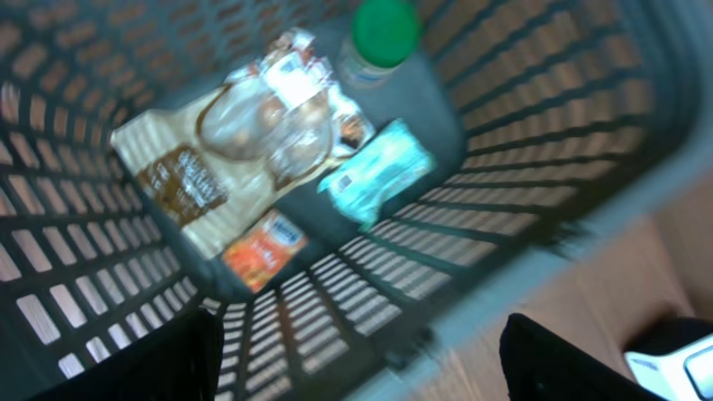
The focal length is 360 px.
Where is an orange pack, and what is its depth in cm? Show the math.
Location: (264, 247)
Opposite edges: (237, 275), (289, 226)
Size in the image = √((289 - 237)² + (275 - 226)²) = 71 px
Real size ≈ 7.1 cm
Distance = focal length × real size / size in the image = 360 × 7.1 / 71 = 36.0 cm
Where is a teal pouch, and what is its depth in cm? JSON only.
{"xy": [379, 172], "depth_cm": 40.6}
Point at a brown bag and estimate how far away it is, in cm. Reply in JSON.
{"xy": [184, 184], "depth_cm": 35.6}
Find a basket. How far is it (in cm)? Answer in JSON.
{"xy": [535, 146], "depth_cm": 34.0}
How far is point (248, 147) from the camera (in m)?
0.37
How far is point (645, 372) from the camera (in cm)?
50.3
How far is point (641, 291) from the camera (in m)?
0.54
